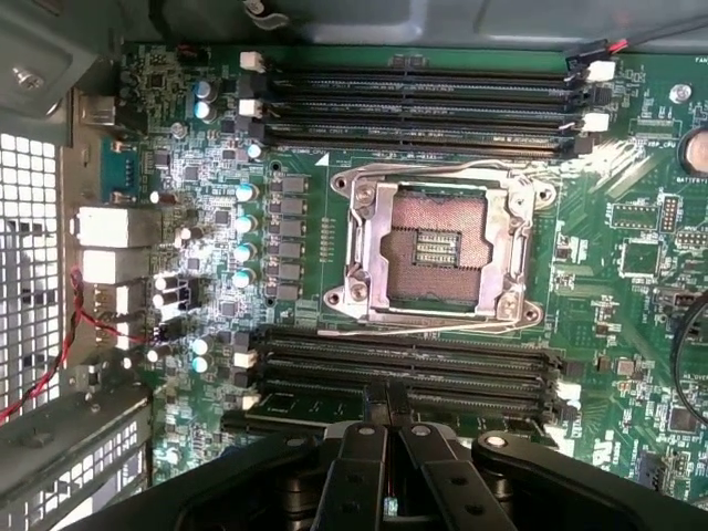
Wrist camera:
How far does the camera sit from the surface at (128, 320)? approx. 212 millimetres
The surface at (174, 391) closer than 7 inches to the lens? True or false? false
